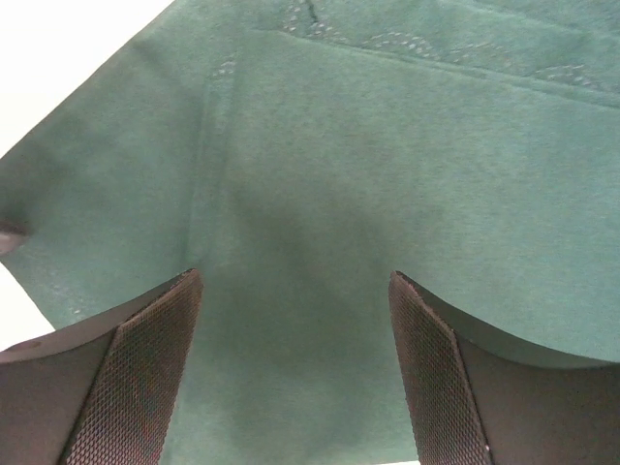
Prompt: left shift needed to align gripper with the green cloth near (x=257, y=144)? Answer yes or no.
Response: Yes.

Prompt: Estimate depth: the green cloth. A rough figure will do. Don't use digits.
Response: Eighteen centimetres.

